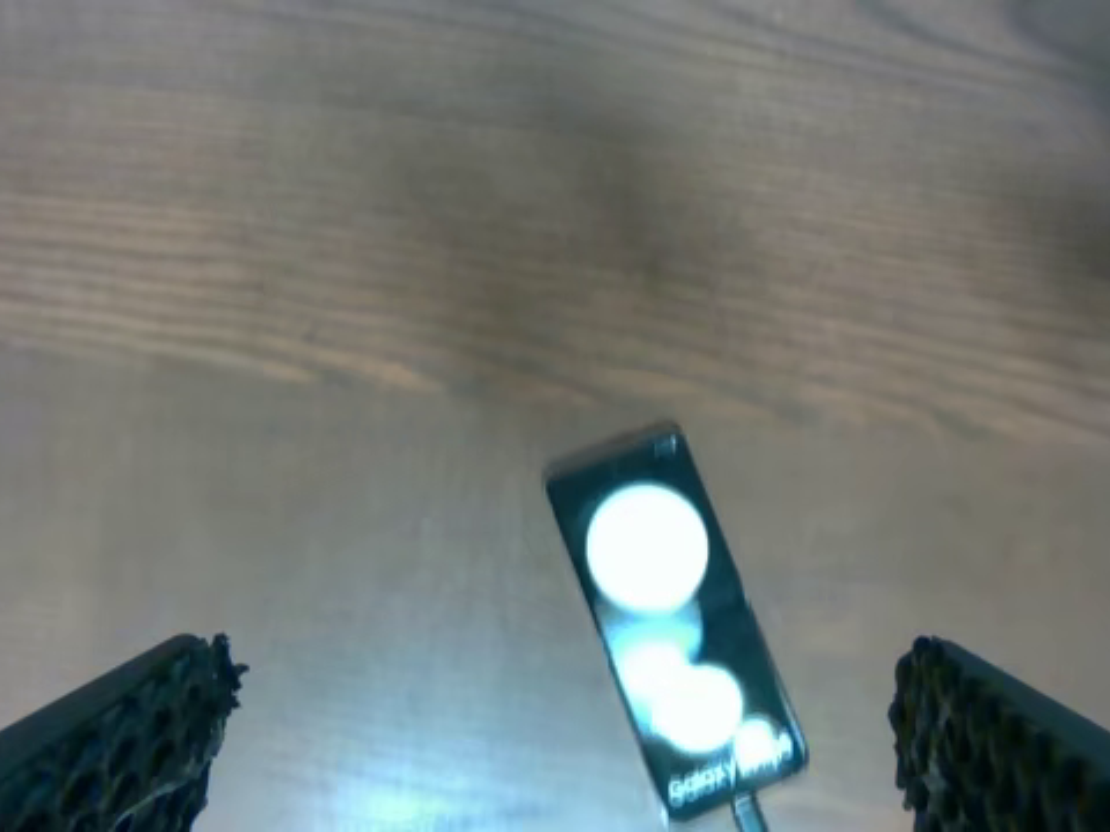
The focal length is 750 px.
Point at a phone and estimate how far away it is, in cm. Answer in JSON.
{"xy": [715, 729], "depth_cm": 33.0}
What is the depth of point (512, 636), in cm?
33.8
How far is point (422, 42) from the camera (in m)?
0.392
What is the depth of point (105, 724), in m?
0.073
